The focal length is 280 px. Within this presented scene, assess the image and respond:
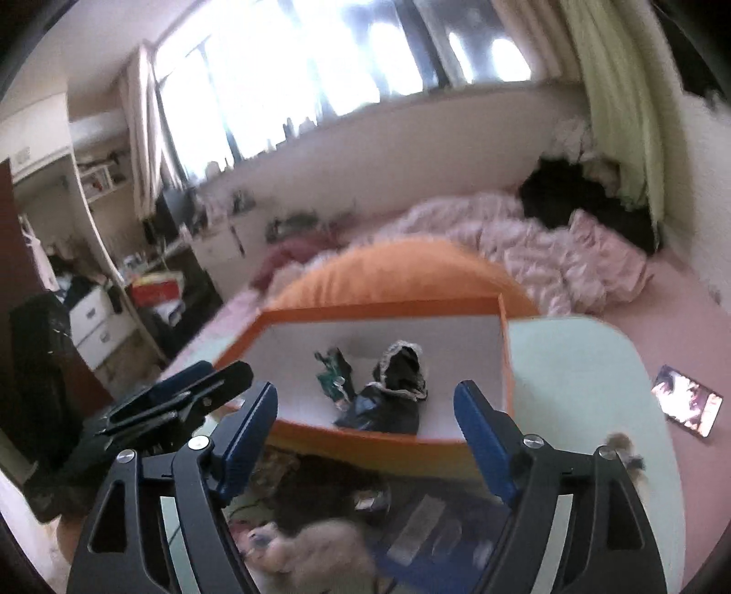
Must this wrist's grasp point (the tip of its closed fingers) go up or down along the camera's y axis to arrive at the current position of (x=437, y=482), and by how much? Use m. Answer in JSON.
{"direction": "down", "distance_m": 0.063}

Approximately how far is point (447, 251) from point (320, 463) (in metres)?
0.298

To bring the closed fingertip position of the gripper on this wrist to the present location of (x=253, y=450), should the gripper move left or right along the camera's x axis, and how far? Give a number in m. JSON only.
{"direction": "left", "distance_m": 0.038}

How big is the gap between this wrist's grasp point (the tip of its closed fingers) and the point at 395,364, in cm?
6.2

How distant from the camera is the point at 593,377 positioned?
0.170 meters

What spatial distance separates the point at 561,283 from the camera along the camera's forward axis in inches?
18.49

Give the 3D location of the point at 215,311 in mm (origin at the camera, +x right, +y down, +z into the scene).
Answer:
(-956, 2, 1619)

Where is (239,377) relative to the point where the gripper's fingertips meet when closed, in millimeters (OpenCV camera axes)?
(-81, 5, 34)

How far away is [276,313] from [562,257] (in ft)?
1.865

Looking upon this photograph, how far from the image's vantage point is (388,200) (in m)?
1.378

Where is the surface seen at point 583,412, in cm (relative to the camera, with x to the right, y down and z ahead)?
(16.0, 7.4, 15.2)

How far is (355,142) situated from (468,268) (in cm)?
124.8

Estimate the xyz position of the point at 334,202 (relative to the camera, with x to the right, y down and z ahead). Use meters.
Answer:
(-0.171, -0.601, 1.465)

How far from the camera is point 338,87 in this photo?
1179mm

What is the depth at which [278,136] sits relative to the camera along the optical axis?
1394 mm

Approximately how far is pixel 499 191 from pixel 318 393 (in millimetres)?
1318

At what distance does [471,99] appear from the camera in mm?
953

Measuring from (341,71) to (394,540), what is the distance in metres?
1.758

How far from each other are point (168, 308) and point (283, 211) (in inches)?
36.22

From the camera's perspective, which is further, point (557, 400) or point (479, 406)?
point (557, 400)

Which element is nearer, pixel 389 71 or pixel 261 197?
pixel 389 71

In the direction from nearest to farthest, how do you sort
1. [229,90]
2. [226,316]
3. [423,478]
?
[423,478] → [226,316] → [229,90]

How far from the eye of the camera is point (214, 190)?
5.321 ft

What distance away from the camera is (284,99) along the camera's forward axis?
1268 mm

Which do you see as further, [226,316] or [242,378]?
[226,316]

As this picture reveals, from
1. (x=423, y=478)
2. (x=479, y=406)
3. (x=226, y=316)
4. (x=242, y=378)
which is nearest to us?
(x=479, y=406)

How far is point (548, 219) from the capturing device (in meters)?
0.722
